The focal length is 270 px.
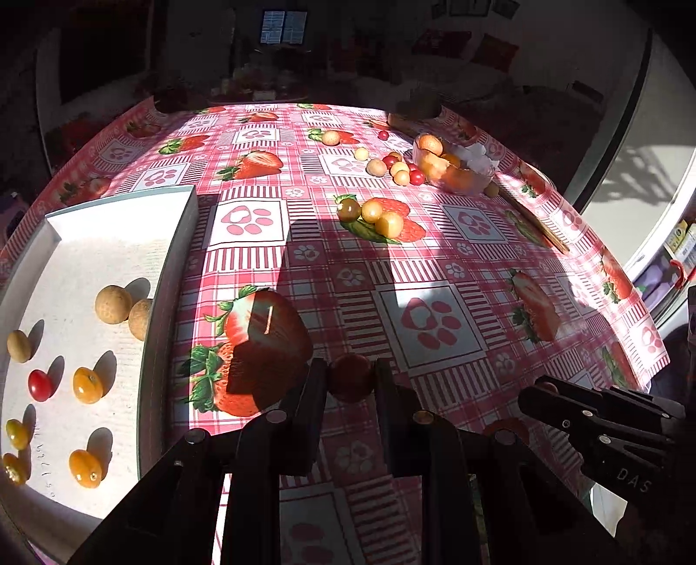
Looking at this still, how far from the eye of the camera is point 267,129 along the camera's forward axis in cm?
37.2

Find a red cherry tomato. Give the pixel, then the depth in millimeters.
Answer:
(349, 377), 111 millimeters

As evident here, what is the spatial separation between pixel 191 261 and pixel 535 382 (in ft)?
0.884

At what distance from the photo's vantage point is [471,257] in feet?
0.798

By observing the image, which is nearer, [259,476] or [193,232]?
[259,476]

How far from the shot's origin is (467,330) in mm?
185

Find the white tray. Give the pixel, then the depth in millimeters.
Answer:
[165,277], 134 millimeters

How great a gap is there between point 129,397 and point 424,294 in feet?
0.700

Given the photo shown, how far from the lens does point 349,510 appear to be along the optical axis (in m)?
0.102

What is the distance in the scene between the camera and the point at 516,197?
39.1 cm

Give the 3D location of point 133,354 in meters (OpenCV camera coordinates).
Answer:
(-0.133, 0.036, 0.122)

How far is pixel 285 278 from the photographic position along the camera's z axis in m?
0.186

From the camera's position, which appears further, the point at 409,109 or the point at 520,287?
the point at 409,109

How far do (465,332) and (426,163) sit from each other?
9.01 inches

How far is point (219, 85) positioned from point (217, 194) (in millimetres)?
1879

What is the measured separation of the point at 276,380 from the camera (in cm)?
13.9

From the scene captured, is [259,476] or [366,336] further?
[366,336]

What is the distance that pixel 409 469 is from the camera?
6.5 cm

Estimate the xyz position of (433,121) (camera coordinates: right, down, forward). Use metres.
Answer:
(0.229, -0.485, 0.599)
